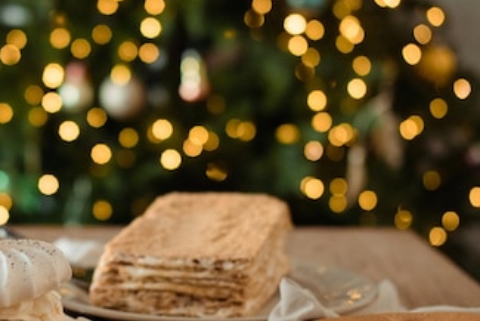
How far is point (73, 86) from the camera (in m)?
3.086
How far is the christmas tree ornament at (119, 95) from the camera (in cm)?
304.5
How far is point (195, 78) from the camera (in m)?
3.115
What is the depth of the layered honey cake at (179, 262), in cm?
122.0
